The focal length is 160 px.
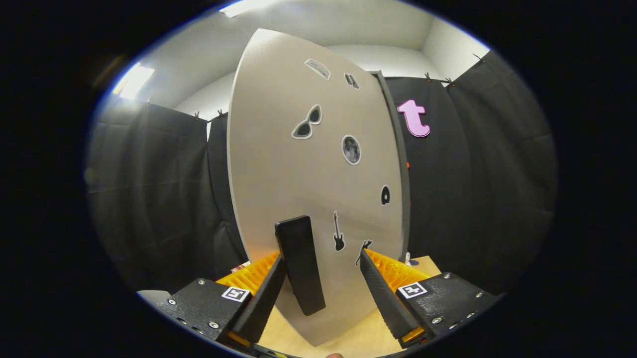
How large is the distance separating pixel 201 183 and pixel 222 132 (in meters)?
0.476

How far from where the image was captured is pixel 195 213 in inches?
33.17

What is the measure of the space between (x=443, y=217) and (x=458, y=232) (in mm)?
193

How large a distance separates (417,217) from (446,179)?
31.2 cm

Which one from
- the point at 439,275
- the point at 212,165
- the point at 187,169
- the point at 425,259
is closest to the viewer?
the point at 439,275

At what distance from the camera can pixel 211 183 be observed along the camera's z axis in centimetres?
101.3

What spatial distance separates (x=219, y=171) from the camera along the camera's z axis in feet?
3.334

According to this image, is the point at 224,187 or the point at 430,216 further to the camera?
the point at 224,187

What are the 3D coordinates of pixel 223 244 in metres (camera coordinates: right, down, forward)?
(-0.735, 0.497, 0.961)

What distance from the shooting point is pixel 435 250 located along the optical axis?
777 mm

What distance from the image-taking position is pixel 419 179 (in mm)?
796

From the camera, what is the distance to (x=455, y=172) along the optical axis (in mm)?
720

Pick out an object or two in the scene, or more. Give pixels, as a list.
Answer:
- shoe cabinet door [278,164]
- dark strip [404,173]

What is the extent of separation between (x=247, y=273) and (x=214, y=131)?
1385 mm

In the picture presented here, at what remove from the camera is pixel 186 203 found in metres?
0.789

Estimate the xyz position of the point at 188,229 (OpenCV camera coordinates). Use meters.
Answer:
(-0.884, 0.333, 0.760)

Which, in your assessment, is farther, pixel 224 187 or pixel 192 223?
pixel 224 187

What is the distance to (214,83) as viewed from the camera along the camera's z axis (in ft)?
3.714
